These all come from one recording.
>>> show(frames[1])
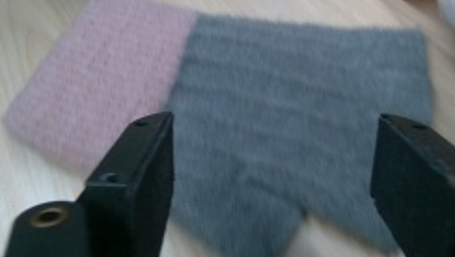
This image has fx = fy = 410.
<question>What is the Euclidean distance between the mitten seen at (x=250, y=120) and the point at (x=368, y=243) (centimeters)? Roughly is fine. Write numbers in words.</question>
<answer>six centimetres</answer>
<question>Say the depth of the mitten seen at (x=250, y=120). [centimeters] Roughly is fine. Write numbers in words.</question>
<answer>fifteen centimetres</answer>
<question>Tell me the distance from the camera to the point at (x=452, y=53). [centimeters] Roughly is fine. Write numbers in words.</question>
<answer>seventeen centimetres</answer>
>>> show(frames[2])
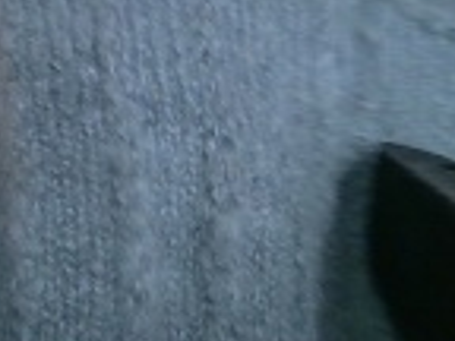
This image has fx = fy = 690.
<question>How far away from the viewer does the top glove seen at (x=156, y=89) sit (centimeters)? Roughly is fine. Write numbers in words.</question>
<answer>eight centimetres</answer>
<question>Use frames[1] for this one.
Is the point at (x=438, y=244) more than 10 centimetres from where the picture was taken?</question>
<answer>no</answer>
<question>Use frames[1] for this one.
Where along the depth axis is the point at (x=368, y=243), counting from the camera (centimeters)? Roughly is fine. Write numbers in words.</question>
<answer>fourteen centimetres</answer>
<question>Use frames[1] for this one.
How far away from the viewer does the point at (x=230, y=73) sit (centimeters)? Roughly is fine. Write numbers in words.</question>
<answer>sixteen centimetres</answer>
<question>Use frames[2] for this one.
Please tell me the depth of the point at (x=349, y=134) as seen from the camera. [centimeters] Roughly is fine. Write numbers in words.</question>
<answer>ten centimetres</answer>
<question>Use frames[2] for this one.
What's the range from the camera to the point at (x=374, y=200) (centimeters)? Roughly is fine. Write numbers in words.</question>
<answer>ten centimetres</answer>
